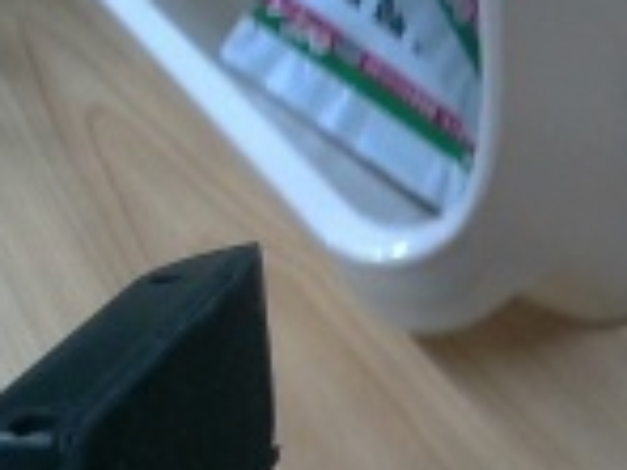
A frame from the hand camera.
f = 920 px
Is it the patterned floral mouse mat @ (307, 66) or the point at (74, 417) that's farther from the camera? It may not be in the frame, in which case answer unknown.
unknown

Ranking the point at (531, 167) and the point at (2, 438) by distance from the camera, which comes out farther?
the point at (531, 167)

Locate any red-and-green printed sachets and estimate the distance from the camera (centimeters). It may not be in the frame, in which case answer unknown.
(366, 23), 16.0 centimetres

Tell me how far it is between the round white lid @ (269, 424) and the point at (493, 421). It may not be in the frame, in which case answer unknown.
unknown

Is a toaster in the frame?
no

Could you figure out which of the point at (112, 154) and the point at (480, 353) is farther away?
the point at (112, 154)

